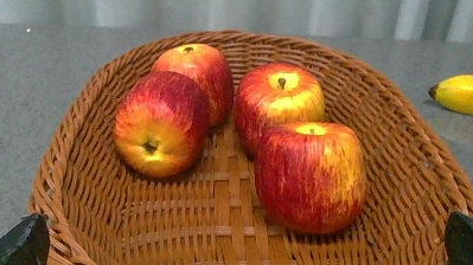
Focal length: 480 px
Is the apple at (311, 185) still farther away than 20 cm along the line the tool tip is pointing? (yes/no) No.
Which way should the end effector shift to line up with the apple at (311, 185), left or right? Right.
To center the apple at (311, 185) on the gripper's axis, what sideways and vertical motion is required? 5.5 cm right and 9.2 cm down.
